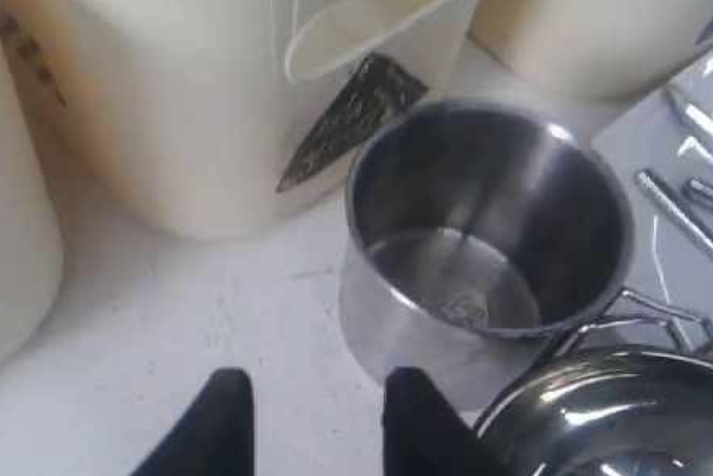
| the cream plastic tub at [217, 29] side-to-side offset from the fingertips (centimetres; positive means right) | -2.4 |
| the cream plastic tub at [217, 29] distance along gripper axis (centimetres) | 9.5 |
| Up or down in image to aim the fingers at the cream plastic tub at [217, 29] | up |
